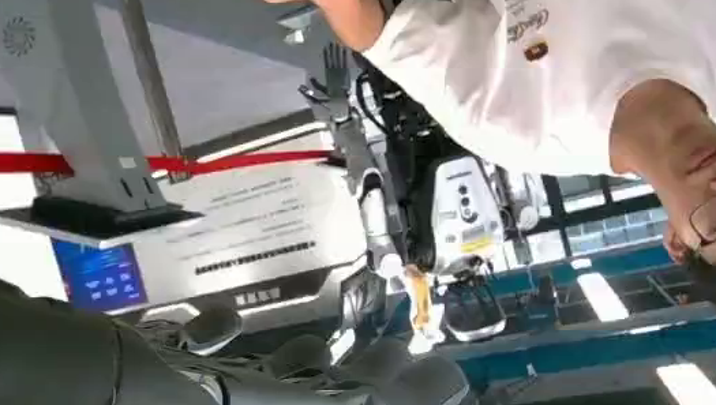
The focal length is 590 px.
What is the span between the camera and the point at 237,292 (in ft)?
25.207

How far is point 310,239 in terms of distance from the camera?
7463mm

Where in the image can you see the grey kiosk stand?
(85, 102)

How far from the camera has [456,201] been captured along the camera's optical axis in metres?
2.035

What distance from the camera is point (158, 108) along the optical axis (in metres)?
1.911

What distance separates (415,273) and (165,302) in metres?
6.532

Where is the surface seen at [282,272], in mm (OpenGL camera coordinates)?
(-978, -895, -7561)

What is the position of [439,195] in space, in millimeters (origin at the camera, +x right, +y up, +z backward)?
(270, 23, -2019)

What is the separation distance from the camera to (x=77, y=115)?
1.323 metres

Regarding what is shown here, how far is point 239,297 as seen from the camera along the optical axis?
7689 millimetres

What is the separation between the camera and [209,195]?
7609mm

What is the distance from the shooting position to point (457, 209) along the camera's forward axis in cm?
203.7
